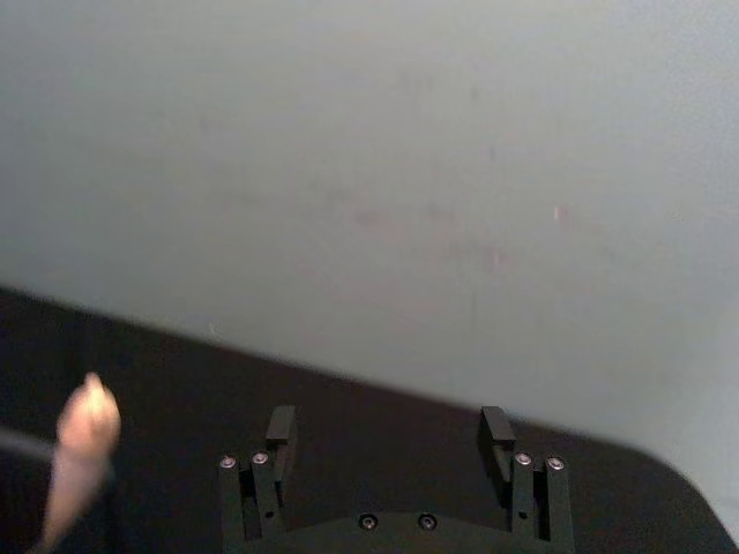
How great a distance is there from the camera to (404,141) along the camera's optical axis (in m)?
0.379

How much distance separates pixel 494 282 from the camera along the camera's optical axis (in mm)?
411

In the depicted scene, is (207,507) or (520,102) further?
(520,102)

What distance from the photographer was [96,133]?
418 mm

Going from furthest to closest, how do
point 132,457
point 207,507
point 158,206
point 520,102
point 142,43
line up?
point 158,206
point 142,43
point 520,102
point 132,457
point 207,507

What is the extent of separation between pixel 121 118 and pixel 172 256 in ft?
0.440

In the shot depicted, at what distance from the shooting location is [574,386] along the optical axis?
436mm

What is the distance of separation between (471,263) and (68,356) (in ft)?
1.220

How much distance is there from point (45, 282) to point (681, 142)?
2.023 ft

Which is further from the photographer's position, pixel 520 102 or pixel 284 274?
pixel 284 274

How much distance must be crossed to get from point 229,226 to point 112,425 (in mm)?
301

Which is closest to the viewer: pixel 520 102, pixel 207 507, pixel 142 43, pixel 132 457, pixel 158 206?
pixel 207 507

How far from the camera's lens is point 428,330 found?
43.8cm

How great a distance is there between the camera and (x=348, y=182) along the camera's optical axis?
399 millimetres

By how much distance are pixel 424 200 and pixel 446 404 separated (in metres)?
0.199

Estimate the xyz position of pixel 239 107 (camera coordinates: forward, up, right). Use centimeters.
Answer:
(39.0, 14.6, -11.0)

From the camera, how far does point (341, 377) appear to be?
0.451 m

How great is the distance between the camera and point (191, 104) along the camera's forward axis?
0.395m

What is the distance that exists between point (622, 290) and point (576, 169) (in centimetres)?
11.7

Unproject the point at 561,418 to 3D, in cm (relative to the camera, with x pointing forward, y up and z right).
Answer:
(45.1, -14.1, 19.4)

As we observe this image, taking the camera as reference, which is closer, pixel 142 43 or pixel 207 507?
pixel 207 507

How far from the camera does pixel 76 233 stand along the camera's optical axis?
45.9 cm

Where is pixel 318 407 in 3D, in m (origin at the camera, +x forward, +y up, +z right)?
(0.407, -0.117, -0.044)
